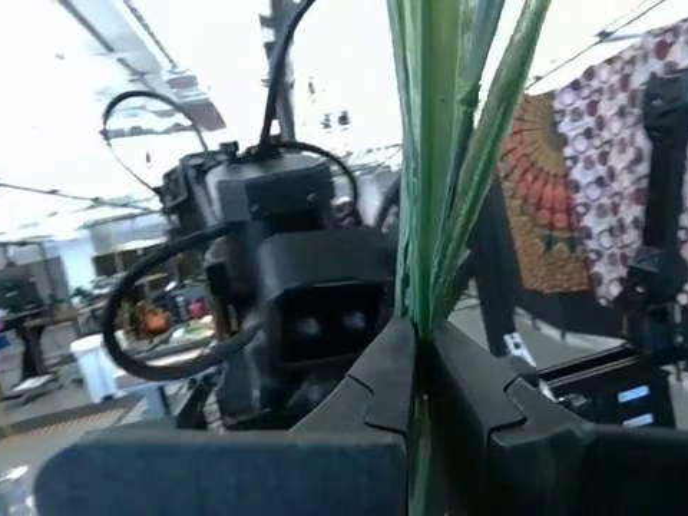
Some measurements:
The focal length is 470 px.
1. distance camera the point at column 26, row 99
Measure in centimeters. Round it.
424 centimeters.
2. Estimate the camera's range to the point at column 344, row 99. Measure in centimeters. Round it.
409 centimeters.
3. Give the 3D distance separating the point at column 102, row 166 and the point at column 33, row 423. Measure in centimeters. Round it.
245 centimeters.
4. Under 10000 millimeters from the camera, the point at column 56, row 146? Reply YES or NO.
YES.
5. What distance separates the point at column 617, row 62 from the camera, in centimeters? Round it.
266 centimeters.
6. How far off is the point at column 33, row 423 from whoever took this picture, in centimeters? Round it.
417 centimeters.
